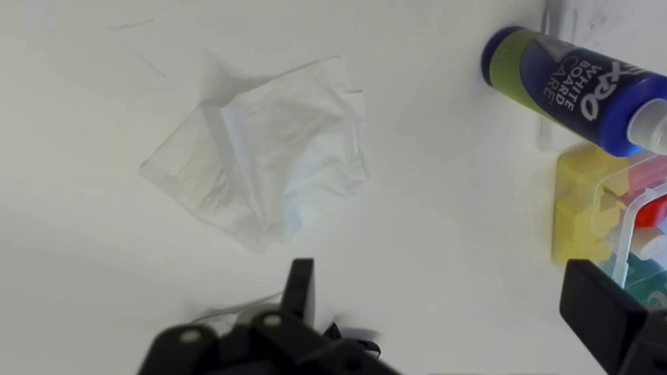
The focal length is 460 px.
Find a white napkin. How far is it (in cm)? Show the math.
Position in the image: (256, 163)
Edges: (175, 199), (362, 128)
Size in the image = √((362 - 175)² + (199 - 128)²) = 200 px
Real size ≈ 15.7 cm
Depth = focal length × real size / size in the image = 460 × 15.7 / 200 = 36.1 cm
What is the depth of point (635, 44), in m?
0.41
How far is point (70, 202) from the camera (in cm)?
32.9
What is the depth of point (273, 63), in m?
0.32
